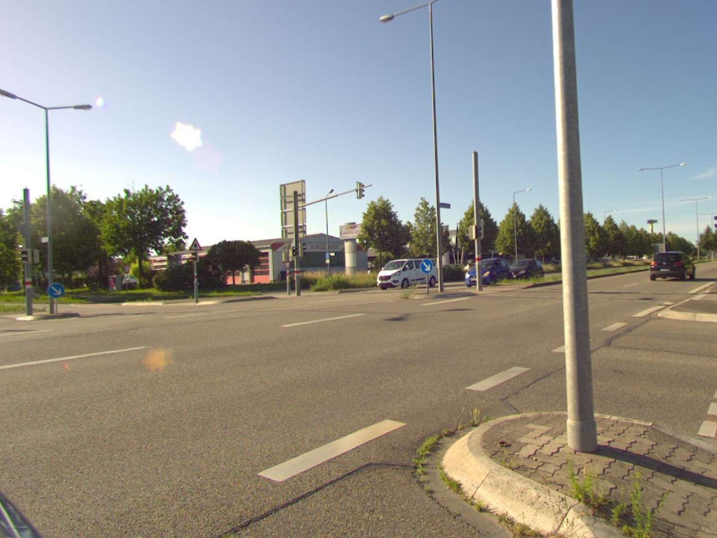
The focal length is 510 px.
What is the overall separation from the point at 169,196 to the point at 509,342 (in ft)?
167

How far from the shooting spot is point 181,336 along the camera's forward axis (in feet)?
38.3

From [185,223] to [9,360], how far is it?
48.7 metres

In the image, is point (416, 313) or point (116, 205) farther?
point (116, 205)

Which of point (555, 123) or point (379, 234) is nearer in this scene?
point (555, 123)

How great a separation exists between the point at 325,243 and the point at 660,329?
54557 millimetres

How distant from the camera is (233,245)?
50052 millimetres

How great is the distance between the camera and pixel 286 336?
11.3 m

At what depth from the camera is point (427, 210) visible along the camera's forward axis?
58.0 meters

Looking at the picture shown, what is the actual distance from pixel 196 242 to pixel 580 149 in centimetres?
2841

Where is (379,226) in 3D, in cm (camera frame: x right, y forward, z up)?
(212, 4943, 399)

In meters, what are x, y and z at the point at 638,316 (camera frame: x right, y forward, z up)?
(7.23, 12.56, -1.19)

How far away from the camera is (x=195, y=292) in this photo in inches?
1910

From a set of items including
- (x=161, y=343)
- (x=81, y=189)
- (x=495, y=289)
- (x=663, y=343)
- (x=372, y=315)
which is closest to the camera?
(x=663, y=343)

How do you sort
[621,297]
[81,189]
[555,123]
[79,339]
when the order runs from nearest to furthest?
[555,123] → [79,339] → [621,297] → [81,189]

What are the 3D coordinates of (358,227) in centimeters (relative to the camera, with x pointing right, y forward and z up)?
(10, 5273, 424)

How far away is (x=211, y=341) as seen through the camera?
1090 cm

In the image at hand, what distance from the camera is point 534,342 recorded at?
9131mm

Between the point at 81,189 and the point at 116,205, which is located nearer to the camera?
the point at 116,205

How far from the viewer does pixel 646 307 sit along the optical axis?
1484cm

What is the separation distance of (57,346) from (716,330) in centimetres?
1348

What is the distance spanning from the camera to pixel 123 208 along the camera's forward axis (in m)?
50.8

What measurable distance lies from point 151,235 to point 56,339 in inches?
1638
